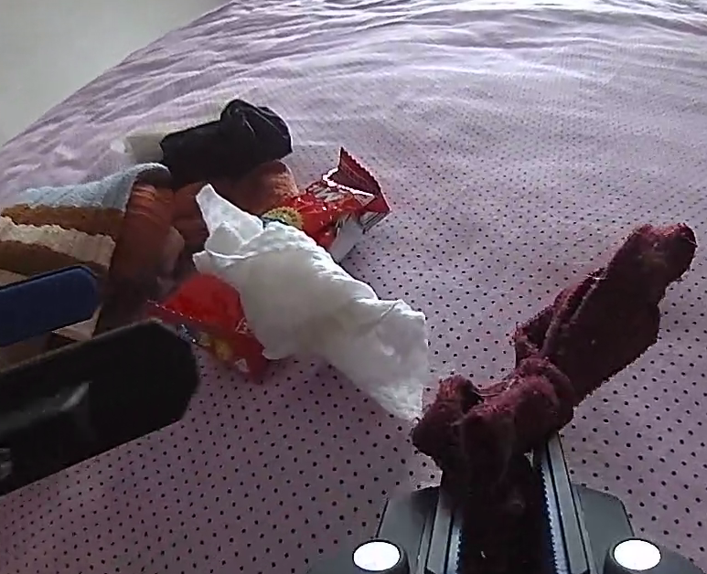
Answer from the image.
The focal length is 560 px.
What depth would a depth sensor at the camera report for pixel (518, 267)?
20.5 cm
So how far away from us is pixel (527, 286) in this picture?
19.6 cm
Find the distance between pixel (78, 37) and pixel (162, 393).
180.4 cm
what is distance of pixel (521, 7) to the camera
50.8 cm
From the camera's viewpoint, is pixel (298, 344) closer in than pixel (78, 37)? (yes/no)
yes
